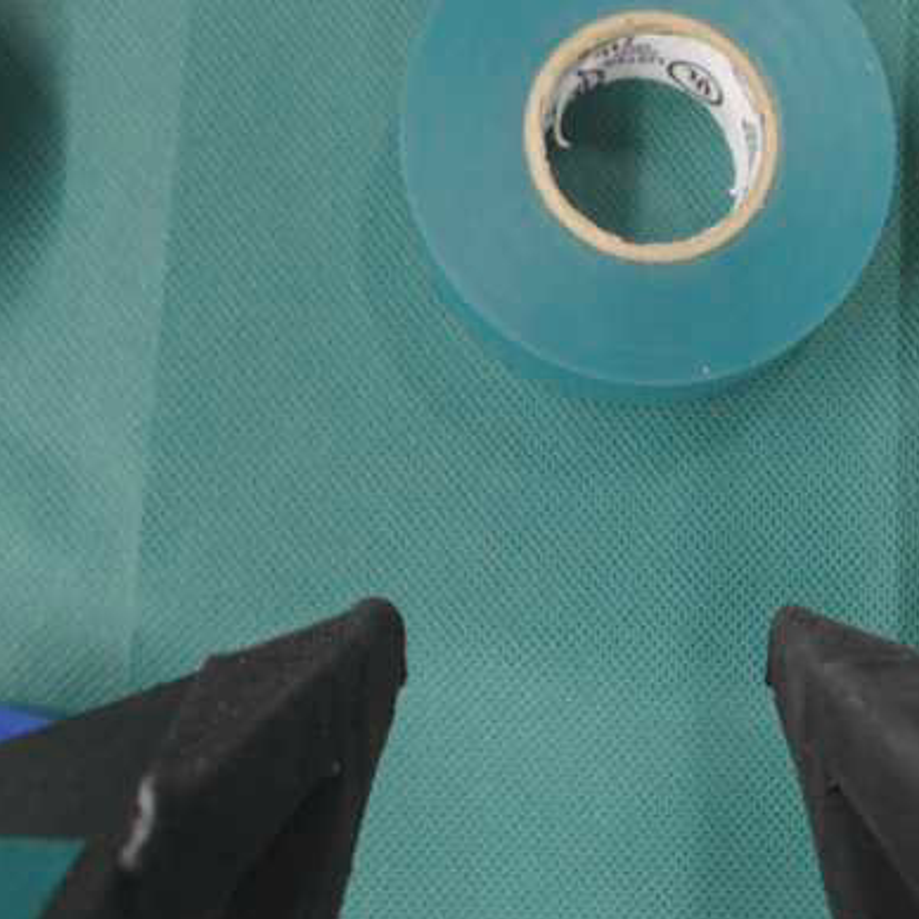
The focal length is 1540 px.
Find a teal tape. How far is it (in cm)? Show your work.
Position in the image: (605, 325)
Opposite edges: (410, 201), (891, 201)
Size in pixels = 891 - 410 = 481 px
Physical size ~ 7.0 cm
Depth = focal length * physical size / size in pixels = 1540 * 7.0 / 481 = 22.4 cm
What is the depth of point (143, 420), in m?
0.228
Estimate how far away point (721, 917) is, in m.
0.234
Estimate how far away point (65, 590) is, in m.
0.226
